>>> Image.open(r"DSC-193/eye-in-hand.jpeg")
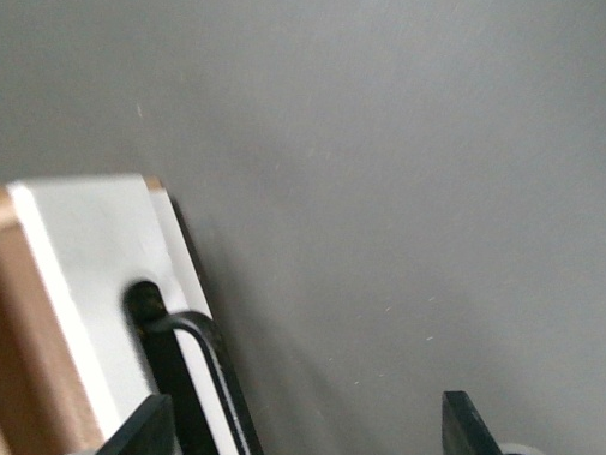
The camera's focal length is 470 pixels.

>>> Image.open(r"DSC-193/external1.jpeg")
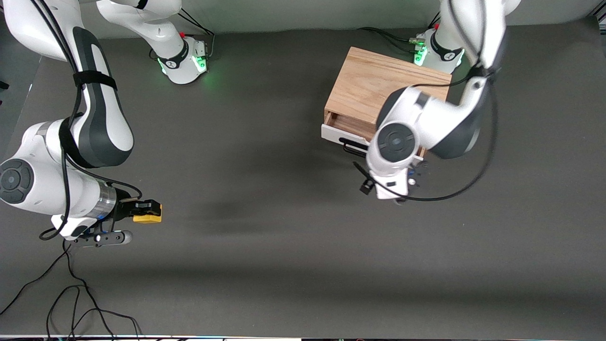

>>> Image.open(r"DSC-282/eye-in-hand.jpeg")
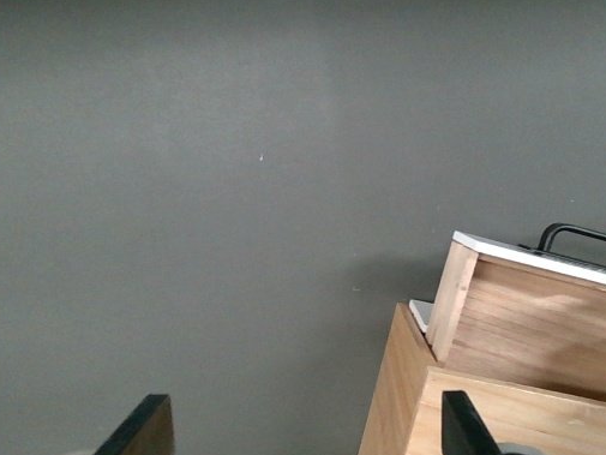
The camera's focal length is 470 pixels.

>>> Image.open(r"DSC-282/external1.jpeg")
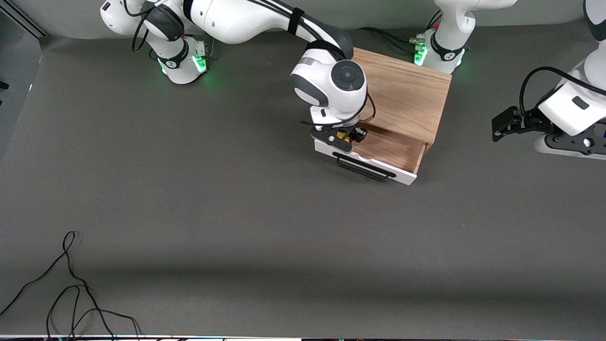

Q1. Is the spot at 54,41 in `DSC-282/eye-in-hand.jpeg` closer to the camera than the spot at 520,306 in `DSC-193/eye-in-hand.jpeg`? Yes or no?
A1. no

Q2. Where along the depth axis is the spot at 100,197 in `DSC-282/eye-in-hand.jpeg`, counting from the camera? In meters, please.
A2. 0.608

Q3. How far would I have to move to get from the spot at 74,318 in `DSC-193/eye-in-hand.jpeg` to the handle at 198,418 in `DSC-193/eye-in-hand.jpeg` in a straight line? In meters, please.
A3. 0.072

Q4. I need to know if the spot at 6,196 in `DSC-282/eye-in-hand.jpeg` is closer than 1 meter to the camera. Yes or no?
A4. yes

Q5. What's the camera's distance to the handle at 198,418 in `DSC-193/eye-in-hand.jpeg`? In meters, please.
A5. 0.220

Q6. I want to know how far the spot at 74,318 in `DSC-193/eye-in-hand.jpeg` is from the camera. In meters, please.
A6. 0.204

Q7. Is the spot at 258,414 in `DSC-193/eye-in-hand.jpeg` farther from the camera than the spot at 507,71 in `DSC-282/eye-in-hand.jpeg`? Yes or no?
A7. no

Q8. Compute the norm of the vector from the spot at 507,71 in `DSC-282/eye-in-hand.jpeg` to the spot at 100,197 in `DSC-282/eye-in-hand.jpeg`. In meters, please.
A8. 0.526

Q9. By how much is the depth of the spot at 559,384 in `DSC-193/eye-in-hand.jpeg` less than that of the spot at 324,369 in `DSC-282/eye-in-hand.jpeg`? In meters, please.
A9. 0.293

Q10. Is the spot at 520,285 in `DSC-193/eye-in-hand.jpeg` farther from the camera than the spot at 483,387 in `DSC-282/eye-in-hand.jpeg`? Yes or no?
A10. no

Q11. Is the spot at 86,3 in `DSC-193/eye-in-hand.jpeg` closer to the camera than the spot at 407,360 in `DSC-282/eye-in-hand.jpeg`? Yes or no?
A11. yes

